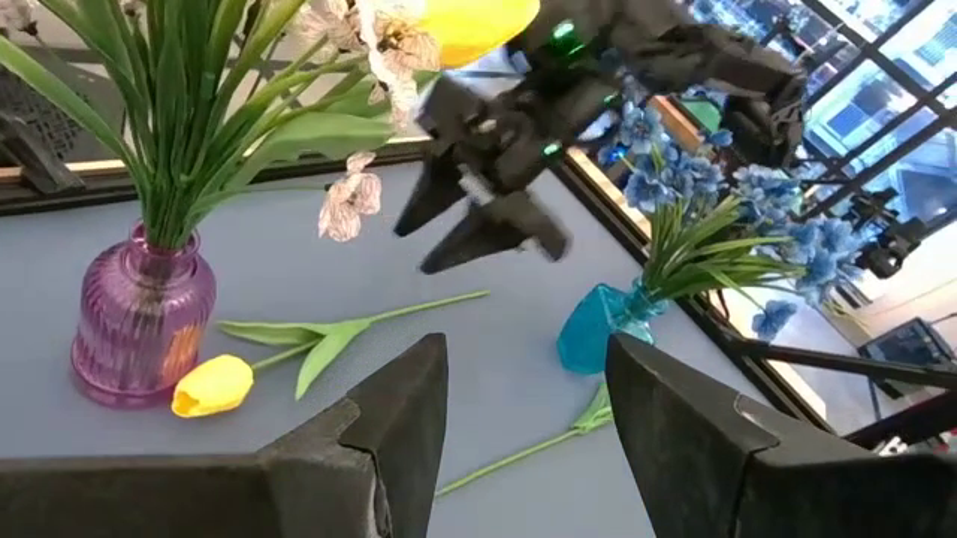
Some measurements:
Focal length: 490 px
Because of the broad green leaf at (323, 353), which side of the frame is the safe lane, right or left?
right
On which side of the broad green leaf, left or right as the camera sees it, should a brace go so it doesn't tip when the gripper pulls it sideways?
right
